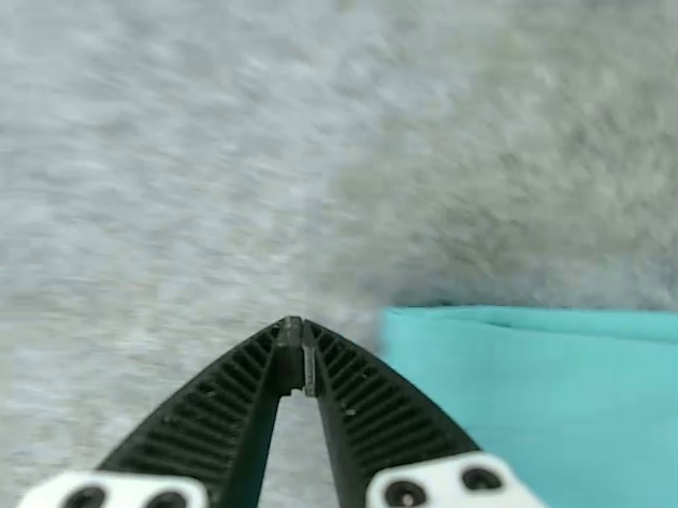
**Question:** how far is it the teal shirt at (533, 405) to the spot at (460, 185)
A. 1.9 cm B. 7.6 cm C. 3.8 cm D. 0.9 cm
**Answer:** B. 7.6 cm

**Question:** Estimate the true distance between the spot at (147, 25) and the spot at (317, 206).
A. 12.0 cm B. 5.7 cm
**Answer:** B. 5.7 cm

**Question:** what depth is the teal shirt at (533, 405) at
A. 15.4 cm B. 44.4 cm C. 26.2 cm
**Answer:** A. 15.4 cm

